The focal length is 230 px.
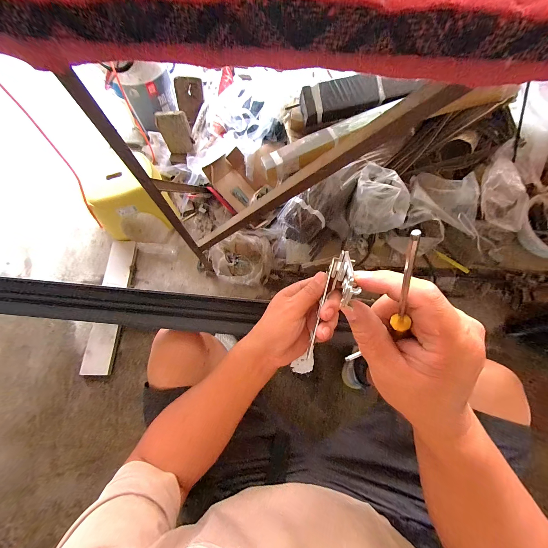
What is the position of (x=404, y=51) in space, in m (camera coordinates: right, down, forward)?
(0.134, -0.229, 0.237)

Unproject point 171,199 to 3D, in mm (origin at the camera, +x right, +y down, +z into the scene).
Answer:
(-447, -325, 1007)

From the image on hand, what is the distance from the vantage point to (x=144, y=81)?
1041mm

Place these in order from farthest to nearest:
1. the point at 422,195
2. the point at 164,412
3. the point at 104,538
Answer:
the point at 422,195
the point at 164,412
the point at 104,538

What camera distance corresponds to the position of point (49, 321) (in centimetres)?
91.9

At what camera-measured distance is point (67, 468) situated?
2.586 feet

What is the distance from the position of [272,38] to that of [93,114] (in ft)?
0.953

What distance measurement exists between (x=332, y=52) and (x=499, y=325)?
1245 mm

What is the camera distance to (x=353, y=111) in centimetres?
87.4

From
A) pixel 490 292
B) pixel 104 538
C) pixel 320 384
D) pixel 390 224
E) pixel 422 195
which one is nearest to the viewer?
pixel 104 538

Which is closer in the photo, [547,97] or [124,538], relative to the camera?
[124,538]

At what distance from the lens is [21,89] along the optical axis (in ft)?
1.771

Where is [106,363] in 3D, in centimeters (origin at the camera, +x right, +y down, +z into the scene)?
(-63.1, 34.0, 86.8)

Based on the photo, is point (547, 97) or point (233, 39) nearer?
point (233, 39)

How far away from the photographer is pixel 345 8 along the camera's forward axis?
0.214 meters

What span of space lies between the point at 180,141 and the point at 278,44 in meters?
0.951

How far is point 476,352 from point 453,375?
22mm

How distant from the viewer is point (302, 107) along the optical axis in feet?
2.870

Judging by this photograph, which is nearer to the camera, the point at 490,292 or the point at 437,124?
the point at 437,124

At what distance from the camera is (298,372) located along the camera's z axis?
33.87 inches

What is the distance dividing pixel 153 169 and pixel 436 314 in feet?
3.541

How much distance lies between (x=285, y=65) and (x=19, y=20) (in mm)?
278

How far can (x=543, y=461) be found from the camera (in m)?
0.854
